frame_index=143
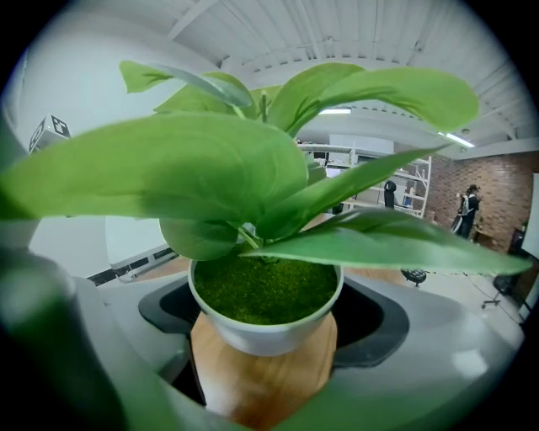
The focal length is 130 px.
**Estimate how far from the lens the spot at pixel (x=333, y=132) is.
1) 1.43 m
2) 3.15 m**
2

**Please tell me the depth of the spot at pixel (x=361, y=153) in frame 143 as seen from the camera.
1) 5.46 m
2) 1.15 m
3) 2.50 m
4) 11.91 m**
3

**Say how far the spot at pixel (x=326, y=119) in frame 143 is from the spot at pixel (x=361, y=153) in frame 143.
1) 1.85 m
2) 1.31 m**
2

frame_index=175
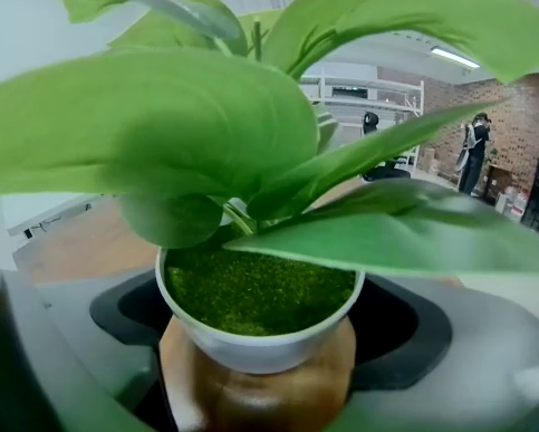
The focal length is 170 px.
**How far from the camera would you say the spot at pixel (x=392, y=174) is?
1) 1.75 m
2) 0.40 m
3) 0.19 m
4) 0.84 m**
1

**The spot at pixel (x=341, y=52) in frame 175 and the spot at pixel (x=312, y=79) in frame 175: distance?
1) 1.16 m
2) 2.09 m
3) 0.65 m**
1

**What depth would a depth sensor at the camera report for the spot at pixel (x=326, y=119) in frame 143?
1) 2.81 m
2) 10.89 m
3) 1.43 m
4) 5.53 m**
1

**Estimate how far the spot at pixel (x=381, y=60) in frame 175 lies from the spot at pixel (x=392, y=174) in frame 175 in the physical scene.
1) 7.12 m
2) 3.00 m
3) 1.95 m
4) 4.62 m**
2

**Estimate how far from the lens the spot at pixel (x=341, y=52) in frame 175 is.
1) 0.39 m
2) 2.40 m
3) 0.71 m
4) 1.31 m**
2

